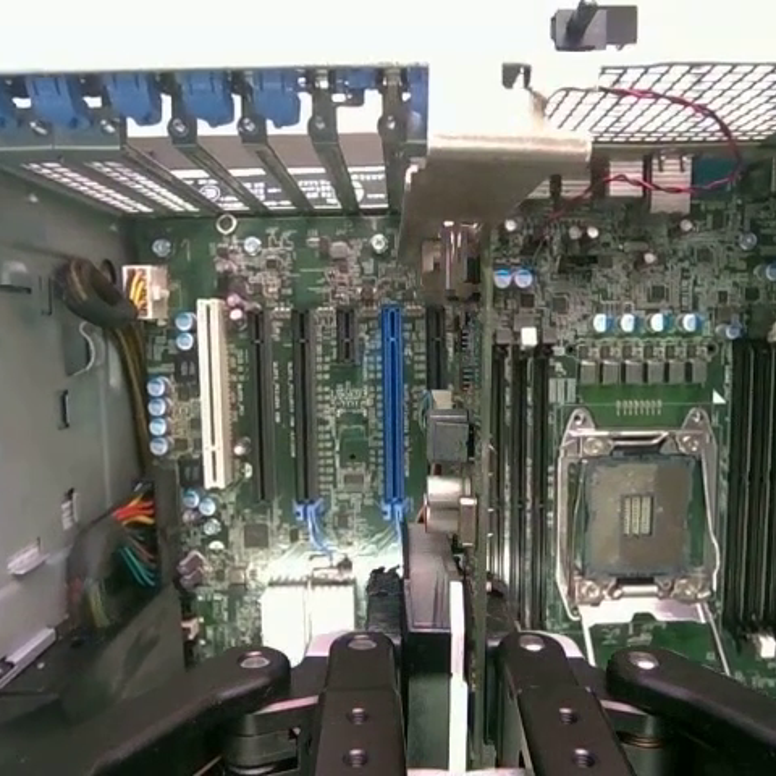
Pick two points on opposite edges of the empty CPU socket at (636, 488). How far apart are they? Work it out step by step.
Actual span ≈ 7.8 cm
Edges: (636, 429), (636, 592)
Span in the image = 592 - 429 = 163 px
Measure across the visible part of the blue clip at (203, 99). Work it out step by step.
Actual span ≈ 1.4 cm
Edges: (182, 101), (232, 97)
Span in the image = sqrt((232 - 182)^2 + (101 - 97)^2) = 50 px
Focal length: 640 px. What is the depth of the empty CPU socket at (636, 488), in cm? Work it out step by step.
Depth = focal length * actual span / span in the image = 640 * 7.8 / 163 = 30.6 cm
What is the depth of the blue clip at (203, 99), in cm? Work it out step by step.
Depth = focal length * actual span / span in the image = 640 * 1.4 / 50 = 17.9 cm
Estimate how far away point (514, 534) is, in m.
0.302
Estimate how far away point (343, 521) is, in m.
0.302
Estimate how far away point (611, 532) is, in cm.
30.2
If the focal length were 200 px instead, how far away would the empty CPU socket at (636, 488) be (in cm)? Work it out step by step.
Depth = focal length * actual span / span in the image = 200 * 7.8 / 163 = 9.6 cm
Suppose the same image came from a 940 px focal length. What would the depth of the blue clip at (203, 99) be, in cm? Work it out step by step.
Depth = focal length * actual span / span in the image = 940 * 1.4 / 50 = 26.3 cm
